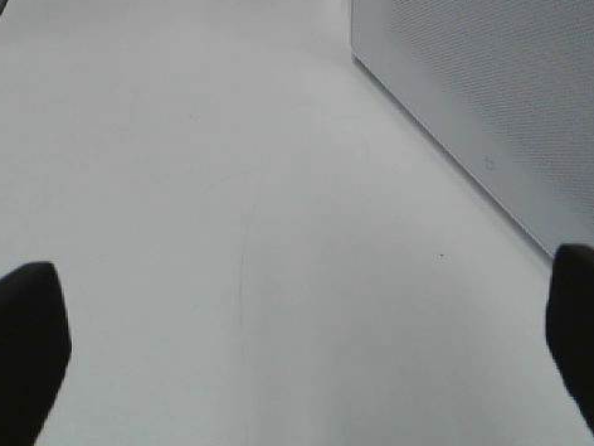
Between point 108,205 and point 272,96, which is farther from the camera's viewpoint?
point 272,96

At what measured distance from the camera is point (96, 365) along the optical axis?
391 millimetres

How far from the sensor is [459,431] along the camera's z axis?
36.0 centimetres

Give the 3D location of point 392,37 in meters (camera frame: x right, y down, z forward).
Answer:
(0.071, -0.139, 0.456)

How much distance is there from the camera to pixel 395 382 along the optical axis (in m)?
0.38

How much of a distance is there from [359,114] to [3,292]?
16.62 inches

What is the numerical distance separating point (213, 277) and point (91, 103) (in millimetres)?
208

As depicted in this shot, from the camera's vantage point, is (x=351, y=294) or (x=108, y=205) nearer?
(x=351, y=294)

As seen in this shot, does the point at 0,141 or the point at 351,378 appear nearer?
the point at 351,378

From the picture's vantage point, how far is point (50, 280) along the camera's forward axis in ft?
0.39

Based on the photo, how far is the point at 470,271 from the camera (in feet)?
1.37

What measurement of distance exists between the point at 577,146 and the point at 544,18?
0.240 ft

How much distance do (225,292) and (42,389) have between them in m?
0.30

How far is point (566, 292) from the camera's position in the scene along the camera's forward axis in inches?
4.54

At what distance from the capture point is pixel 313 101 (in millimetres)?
513

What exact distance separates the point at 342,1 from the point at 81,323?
37.9cm

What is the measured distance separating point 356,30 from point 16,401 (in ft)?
1.47

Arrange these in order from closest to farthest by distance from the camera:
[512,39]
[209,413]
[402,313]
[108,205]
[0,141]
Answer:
[512,39], [209,413], [402,313], [108,205], [0,141]

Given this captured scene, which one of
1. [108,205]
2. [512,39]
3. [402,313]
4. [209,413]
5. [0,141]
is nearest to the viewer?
[512,39]

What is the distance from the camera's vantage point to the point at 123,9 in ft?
1.97

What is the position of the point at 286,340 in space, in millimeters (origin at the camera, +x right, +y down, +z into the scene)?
(-7, 72, 394)

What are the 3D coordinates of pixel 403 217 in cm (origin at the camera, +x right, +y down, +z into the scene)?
(7.6, -0.4, 44.3)

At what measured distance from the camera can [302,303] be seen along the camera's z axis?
0.41 m
